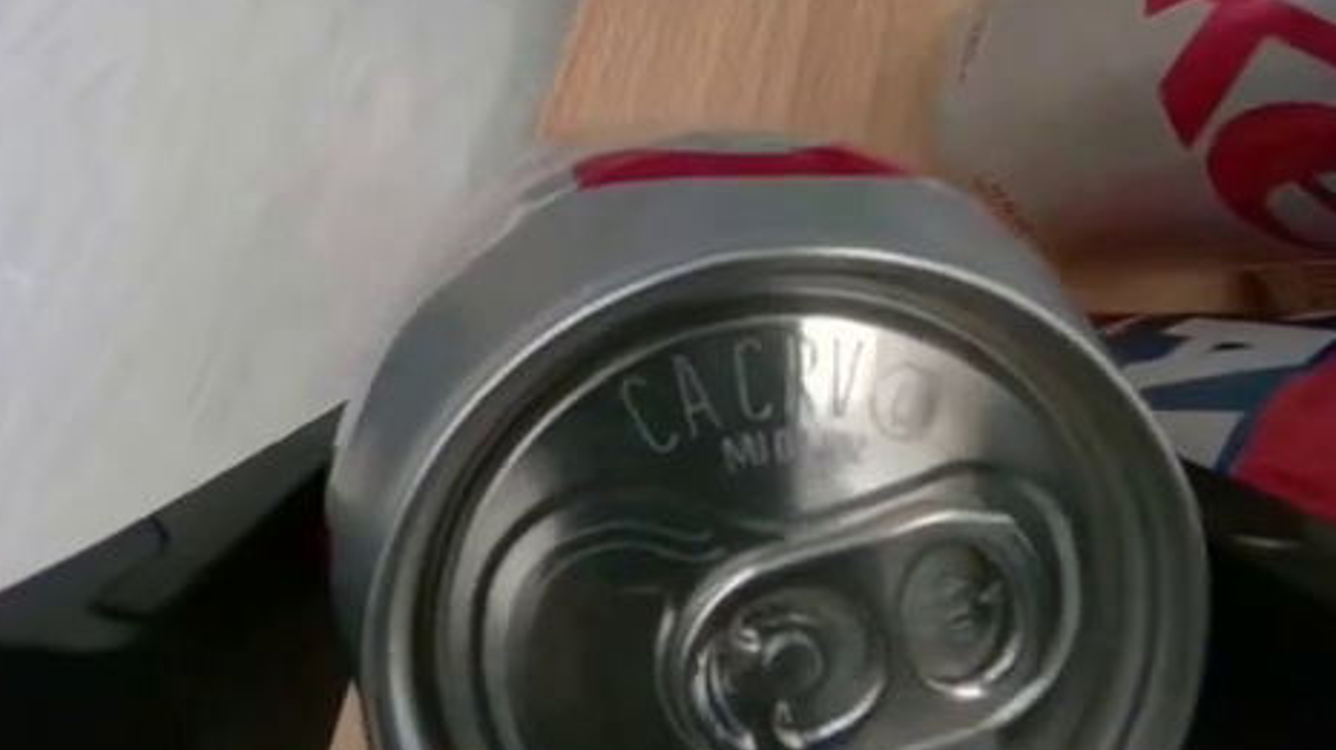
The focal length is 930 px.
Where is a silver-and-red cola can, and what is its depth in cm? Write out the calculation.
Position in the image: (768, 556)
Edges: (334, 478), (1182, 474)
Size in pixels = sqrt((1182 - 334)^2 + (478 - 474)^2) = 848 px
Real size ≈ 6.3 cm
Distance = focal length * real size / size in pixels = 930 * 6.3 / 848 = 6.9 cm
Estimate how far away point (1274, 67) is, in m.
0.10
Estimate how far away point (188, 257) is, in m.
0.22
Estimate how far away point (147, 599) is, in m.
0.06
